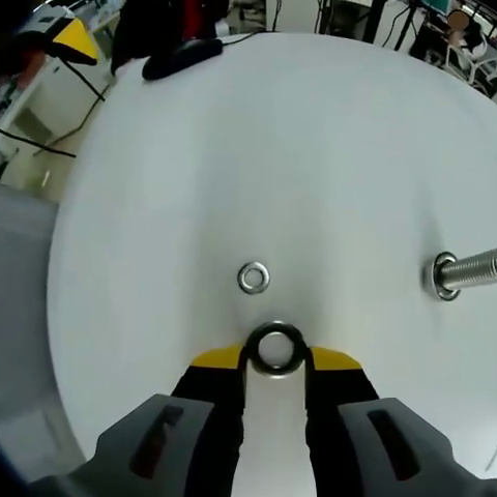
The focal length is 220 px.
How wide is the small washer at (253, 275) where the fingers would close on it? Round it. 2 centimetres.
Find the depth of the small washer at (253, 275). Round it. 13 centimetres.
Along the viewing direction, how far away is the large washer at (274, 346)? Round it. 12 centimetres.
